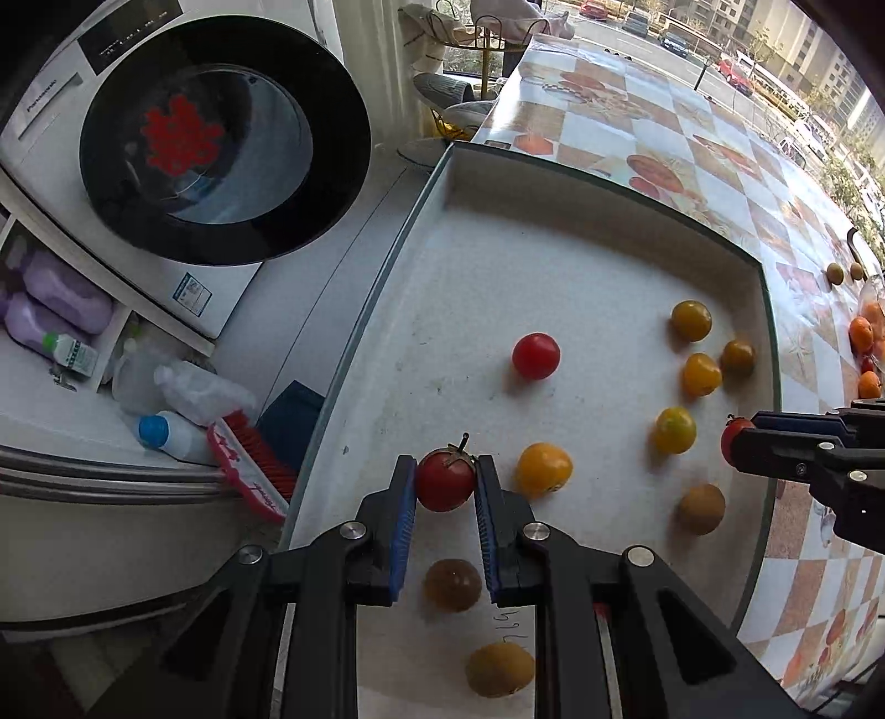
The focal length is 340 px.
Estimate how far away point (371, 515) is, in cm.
8.9
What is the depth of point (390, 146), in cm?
95.3
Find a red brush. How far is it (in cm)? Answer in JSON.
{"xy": [252, 464], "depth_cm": 50.2}
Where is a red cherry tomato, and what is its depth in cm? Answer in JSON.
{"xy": [445, 479], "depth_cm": 10.8}
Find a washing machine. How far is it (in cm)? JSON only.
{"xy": [211, 138], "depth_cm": 27.9}
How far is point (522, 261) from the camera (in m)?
0.170
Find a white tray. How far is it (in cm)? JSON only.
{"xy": [487, 266], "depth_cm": 16.9}
